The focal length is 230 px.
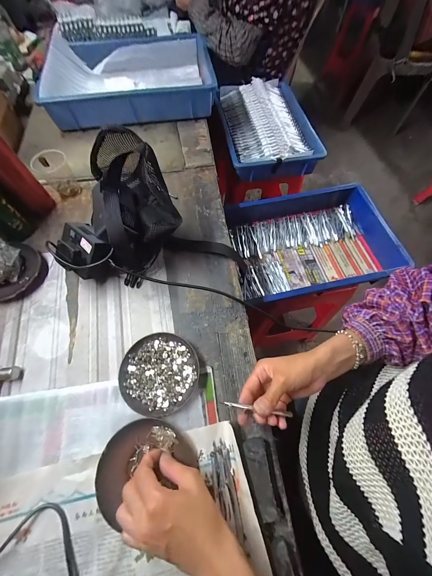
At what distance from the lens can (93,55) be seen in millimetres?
603

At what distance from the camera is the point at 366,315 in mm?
334

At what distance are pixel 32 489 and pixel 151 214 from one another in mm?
420

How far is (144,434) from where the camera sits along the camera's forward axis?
1.019 feet

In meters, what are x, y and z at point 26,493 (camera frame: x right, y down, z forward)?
(-0.243, 0.264, 0.289)

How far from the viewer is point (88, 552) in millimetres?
269

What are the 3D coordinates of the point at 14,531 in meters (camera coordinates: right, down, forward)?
(-0.246, 0.297, 0.275)

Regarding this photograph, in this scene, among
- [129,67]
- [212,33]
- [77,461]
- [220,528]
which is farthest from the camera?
[212,33]

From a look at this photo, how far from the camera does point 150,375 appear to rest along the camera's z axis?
1.118 ft

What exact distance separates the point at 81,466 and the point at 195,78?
0.92 m

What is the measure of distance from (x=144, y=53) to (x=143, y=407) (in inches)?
34.82

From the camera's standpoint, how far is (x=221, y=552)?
215mm

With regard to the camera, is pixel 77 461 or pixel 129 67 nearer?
pixel 77 461

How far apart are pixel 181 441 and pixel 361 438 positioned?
23.0cm

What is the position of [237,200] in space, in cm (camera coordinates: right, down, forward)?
(10.6, -43.5, 112.0)

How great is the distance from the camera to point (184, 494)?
237 millimetres

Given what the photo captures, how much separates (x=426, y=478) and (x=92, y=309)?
1.558ft

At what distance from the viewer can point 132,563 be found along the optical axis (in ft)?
0.86

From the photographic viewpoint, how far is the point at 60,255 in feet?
1.23

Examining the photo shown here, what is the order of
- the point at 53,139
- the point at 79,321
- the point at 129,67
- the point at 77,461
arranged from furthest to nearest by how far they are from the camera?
1. the point at 129,67
2. the point at 53,139
3. the point at 79,321
4. the point at 77,461

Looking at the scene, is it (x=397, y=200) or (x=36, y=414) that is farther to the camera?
(x=397, y=200)

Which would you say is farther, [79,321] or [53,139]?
[53,139]

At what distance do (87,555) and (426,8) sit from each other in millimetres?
2202
